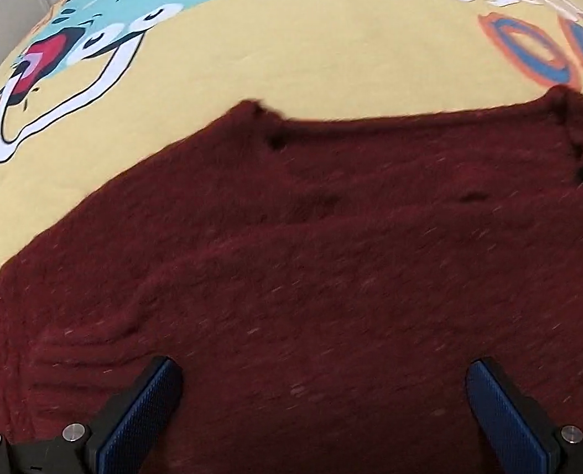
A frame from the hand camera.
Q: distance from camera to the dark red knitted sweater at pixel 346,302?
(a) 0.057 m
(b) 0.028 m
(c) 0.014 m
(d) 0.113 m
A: d
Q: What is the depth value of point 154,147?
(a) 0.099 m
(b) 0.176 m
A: b
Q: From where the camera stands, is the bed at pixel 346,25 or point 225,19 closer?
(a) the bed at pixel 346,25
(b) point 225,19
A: a
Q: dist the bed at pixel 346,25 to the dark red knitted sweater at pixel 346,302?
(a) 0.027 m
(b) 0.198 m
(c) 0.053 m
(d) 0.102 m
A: b
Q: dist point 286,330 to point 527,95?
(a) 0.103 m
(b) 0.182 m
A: b
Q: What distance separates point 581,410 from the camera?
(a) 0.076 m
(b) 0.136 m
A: a
